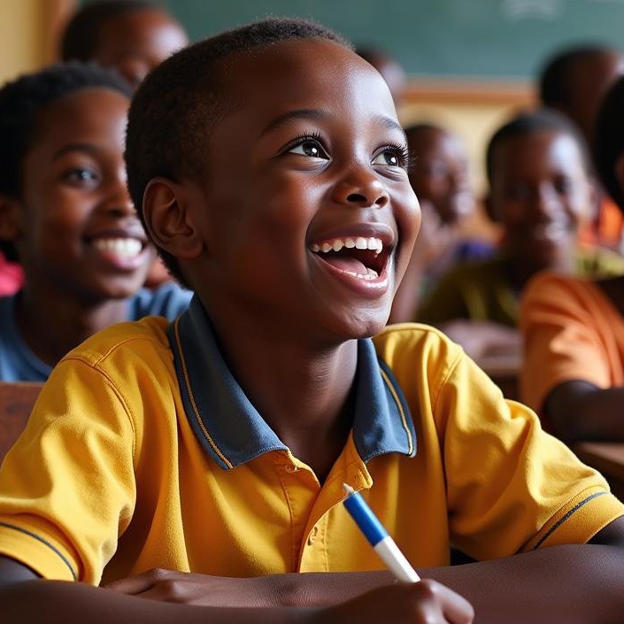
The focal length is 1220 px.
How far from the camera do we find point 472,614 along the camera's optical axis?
887mm

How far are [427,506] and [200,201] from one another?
383mm

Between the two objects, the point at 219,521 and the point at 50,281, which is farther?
the point at 50,281

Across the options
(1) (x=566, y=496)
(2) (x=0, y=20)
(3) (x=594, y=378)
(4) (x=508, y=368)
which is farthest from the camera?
(2) (x=0, y=20)

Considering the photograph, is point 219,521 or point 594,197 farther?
point 594,197

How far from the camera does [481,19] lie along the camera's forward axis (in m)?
5.84

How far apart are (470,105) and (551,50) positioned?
49 centimetres

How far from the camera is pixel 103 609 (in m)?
0.91

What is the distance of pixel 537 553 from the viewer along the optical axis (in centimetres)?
107

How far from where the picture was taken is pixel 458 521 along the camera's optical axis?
4.06 feet

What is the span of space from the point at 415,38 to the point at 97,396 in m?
4.92

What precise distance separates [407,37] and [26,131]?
12.6 ft

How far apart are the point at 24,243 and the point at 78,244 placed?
16 centimetres

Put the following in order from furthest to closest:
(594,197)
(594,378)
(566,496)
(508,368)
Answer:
1. (594,197)
2. (508,368)
3. (594,378)
4. (566,496)

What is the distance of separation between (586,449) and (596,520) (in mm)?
818

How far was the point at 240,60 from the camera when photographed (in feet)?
4.02

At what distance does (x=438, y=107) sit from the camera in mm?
5835

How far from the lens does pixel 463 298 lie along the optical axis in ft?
11.6

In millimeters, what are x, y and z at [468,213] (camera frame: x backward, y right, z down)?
(-4670, 600, -376)

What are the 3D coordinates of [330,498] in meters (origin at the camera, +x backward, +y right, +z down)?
(-1.18, 0.02, 0.18)

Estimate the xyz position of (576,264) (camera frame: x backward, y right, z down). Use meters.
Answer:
(-3.55, 0.77, -0.14)

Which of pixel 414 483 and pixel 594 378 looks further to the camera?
pixel 594 378

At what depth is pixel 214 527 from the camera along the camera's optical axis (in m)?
1.16
